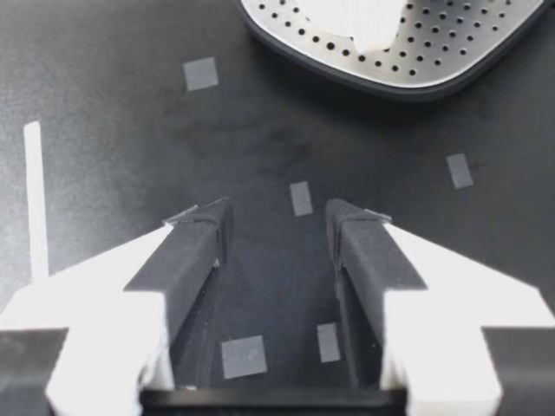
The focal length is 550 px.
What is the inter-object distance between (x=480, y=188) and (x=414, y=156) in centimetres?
4.0

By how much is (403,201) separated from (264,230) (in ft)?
0.259

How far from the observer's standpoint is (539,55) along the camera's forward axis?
0.316 m

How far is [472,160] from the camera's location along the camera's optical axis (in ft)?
1.006

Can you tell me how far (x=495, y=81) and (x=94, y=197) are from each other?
24.2 centimetres

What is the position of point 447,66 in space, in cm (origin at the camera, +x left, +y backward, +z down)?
(-9.0, -28.7, -7.8)

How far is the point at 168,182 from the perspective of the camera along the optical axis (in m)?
0.322

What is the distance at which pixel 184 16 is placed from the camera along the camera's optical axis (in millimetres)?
346

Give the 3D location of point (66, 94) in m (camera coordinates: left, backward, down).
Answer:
(0.129, -0.342, -0.075)

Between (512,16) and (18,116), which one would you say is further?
(18,116)

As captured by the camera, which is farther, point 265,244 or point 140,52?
point 140,52

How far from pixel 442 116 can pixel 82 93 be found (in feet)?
0.711

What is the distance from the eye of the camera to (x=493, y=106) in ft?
1.025

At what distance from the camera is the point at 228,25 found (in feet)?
1.120

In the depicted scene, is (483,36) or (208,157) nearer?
(483,36)

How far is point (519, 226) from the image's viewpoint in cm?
29.6

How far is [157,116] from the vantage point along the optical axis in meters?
0.332

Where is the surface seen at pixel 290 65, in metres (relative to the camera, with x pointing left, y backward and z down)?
(-0.010, -0.331, -0.090)

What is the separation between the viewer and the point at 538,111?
1.013ft

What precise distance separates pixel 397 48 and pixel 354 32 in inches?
0.96

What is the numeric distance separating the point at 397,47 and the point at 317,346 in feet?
0.535
